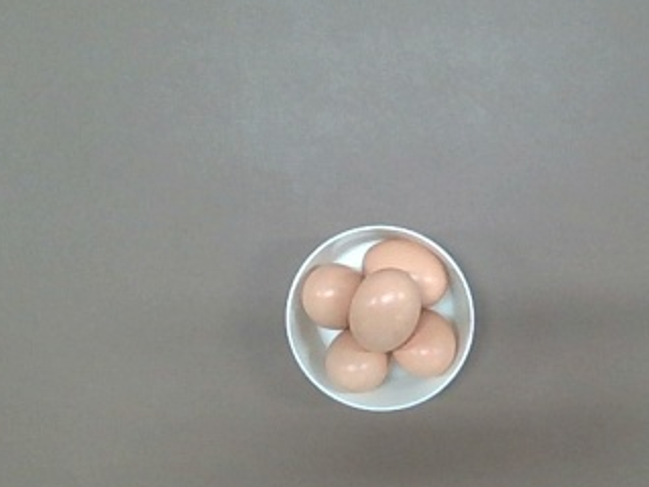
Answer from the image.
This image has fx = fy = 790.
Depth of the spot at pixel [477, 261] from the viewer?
53.2 cm
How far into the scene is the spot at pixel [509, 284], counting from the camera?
53.0 cm
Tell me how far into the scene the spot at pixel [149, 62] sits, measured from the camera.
55.0 cm
